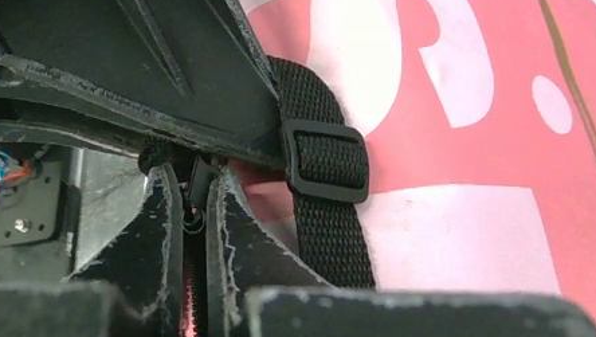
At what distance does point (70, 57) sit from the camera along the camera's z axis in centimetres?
13.4

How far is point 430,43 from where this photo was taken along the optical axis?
185mm

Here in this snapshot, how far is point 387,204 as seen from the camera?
0.510 feet

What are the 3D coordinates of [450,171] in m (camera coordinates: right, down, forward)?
(0.041, 0.000, 0.167)

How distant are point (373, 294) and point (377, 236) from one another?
4.55 inches

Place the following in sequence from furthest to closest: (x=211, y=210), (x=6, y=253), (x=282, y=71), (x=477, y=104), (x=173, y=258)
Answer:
(x=6, y=253)
(x=477, y=104)
(x=282, y=71)
(x=211, y=210)
(x=173, y=258)

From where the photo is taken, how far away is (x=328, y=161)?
14.9 cm

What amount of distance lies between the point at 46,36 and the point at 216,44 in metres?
0.044

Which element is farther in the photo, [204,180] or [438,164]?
[438,164]

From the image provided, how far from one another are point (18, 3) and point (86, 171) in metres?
0.339

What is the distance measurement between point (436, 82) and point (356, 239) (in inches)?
2.38

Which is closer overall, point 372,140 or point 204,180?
point 204,180

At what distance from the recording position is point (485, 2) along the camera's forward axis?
0.210 metres

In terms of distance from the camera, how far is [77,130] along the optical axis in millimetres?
151

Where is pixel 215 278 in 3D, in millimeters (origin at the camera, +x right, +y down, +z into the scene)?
(-12, 15, 82)

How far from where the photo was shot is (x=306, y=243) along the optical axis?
0.458 feet

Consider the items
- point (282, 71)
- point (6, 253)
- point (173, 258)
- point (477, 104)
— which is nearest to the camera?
point (173, 258)

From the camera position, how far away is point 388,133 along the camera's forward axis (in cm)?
16.5

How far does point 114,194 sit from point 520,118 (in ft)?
1.039

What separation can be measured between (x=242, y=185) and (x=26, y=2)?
0.072 meters

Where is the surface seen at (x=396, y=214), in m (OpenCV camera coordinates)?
(0.024, 0.011, 0.155)

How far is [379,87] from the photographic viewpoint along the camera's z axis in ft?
0.557

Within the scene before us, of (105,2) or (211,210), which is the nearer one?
(211,210)
